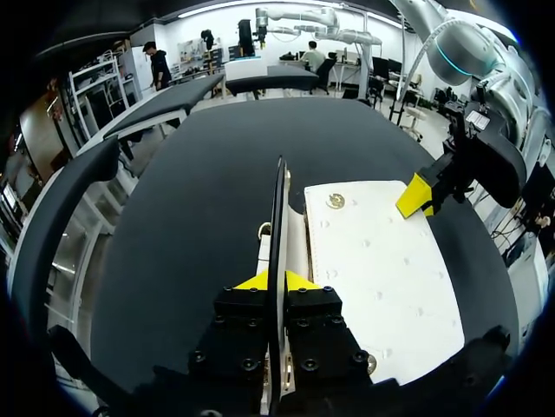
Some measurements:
Input: the depth at pixel (413, 311)? Measure in inches.
Output: Measured from the camera, pixel (413, 311) is 3.9 inches away.
Input: Is pixel (216, 217) nearer the camera than pixel (169, 161), or is it the reverse?
Output: Checking pixel (216, 217) against pixel (169, 161), the one with less depth is pixel (216, 217).
Input: Along the viewing direction, how far away is pixel (374, 262)? Measure in inches.
Output: Looking through the camera, pixel (374, 262) is about 5.3 inches away.
Input: How far are pixel (216, 217) and pixel (413, 325) from each other? Measure in inches.
Output: The segment joining pixel (216, 217) and pixel (413, 325) has a length of 10.2 inches.
